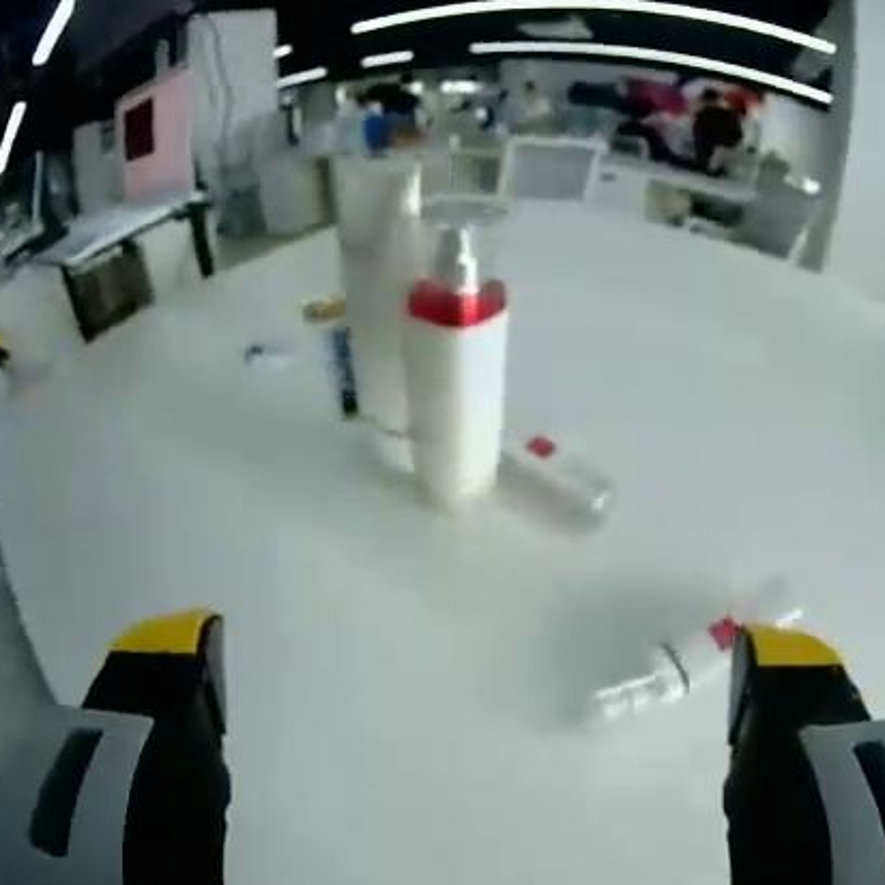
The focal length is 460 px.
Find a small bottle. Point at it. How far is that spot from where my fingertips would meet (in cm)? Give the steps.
Where the fingertips would meet: pixel (515, 603), depth: about 12.8 cm
Small bottle: pixel (456, 303), depth: about 18.9 cm
Forward = object depth - fingertip depth = 18.9 - 12.8 = 6.1 cm
Right of the fingertips: about -2.0 cm
Down from the fingertips: about -10.4 cm
Total distance = sqrt(forward^2 + right^2 + down^2) = sqrt(6.1^2 + (-2.0)^2 + (-10.4)^2) = 12.2 cm
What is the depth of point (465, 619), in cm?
20.7
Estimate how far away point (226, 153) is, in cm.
316.2
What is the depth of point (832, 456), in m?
0.301
